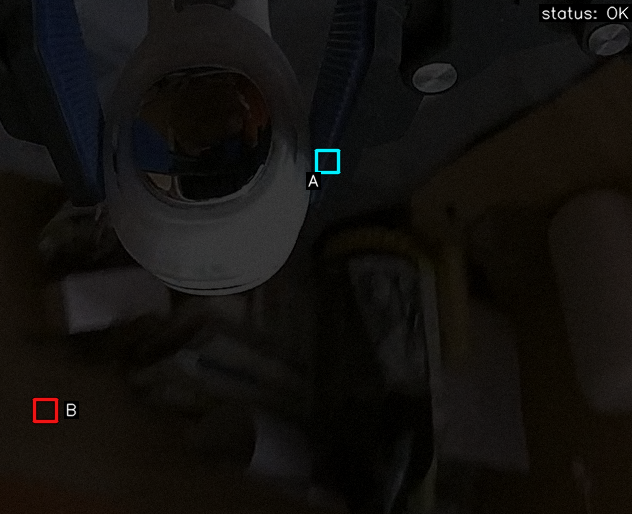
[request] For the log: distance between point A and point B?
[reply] 34.2 centimetres
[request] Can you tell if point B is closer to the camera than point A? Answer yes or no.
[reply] no
